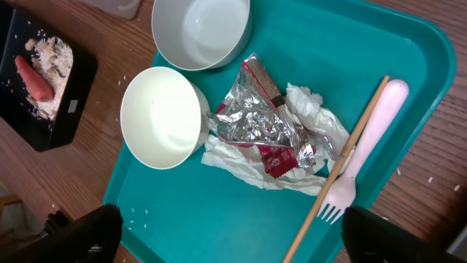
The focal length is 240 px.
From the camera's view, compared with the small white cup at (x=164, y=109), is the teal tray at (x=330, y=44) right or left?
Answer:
right
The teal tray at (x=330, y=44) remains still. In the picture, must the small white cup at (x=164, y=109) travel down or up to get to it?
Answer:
up
